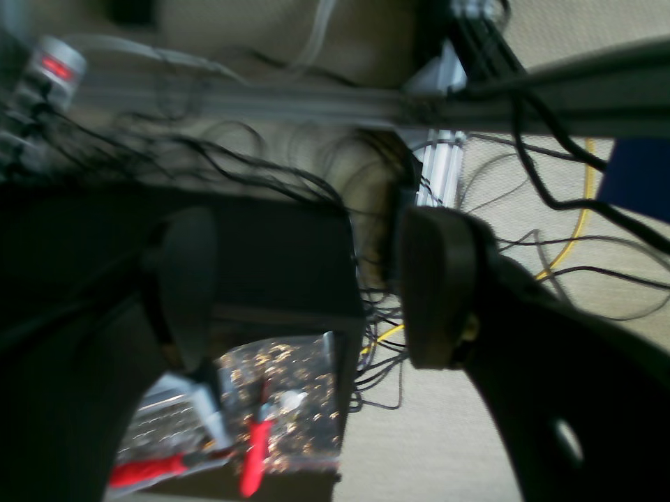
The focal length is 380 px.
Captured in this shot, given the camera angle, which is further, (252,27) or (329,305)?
(252,27)

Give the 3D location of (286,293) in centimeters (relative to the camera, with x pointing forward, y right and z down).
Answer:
(33.9, -4.4, 3.8)

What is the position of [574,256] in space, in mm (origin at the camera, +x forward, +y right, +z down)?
(565, 347, 9)

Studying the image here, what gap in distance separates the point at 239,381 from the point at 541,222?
1.522 feet

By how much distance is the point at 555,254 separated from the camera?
566 mm

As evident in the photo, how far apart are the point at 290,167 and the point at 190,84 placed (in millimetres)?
168

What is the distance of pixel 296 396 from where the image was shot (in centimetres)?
33.3

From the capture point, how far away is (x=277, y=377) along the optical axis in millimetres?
329

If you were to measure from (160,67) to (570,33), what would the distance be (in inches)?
20.25

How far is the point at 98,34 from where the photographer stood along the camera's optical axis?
47.7 centimetres

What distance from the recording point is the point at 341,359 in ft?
1.085

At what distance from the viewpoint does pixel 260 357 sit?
0.325 m

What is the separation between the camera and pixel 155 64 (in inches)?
19.13

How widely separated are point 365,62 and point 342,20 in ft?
0.182

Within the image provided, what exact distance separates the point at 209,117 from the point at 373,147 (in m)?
0.224

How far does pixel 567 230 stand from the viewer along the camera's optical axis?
555 millimetres

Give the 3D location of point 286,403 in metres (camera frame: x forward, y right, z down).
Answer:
(0.333, -0.043, 0.135)

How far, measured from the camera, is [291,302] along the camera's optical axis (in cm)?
32.8

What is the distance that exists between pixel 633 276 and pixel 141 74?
74.9cm

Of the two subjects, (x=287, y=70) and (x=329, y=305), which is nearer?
(x=329, y=305)
